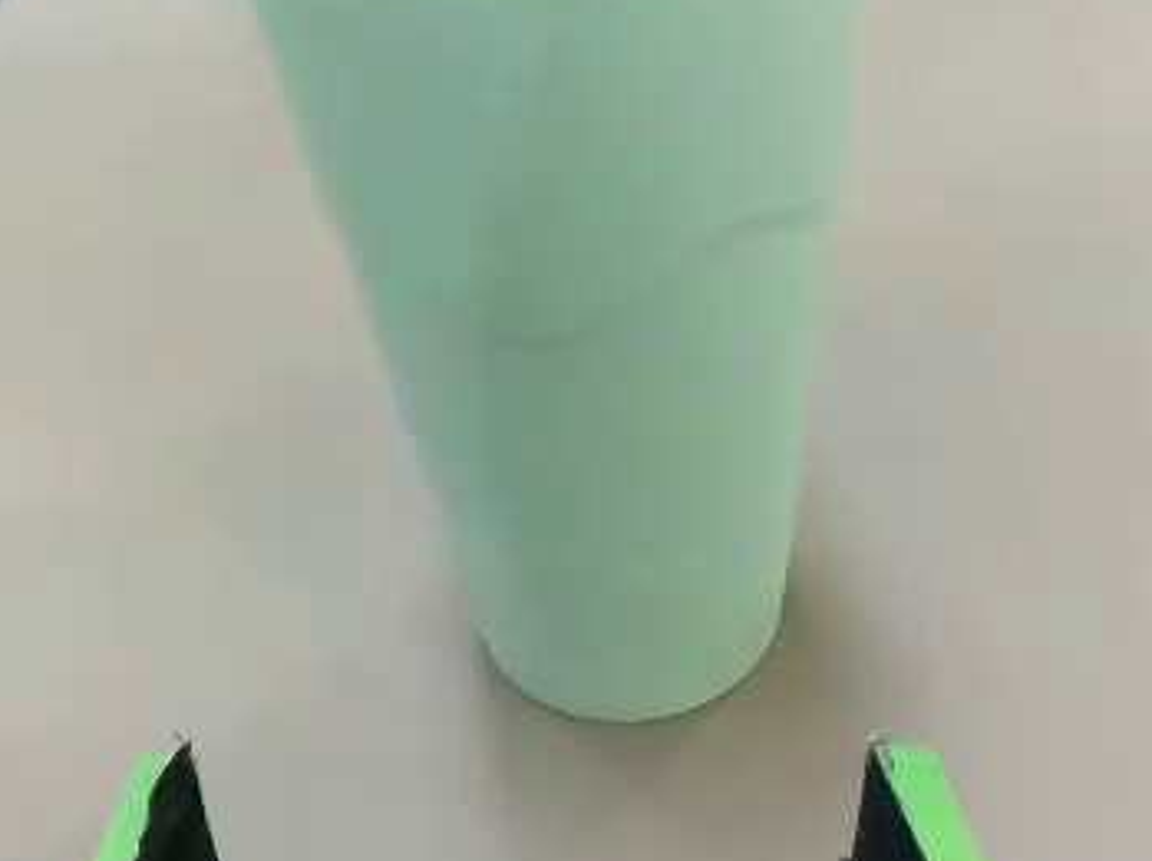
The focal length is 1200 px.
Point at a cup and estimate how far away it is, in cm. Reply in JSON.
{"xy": [572, 252], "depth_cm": 14.9}
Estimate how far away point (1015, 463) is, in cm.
27.1
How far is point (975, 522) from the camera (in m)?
0.260
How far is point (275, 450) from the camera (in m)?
0.309
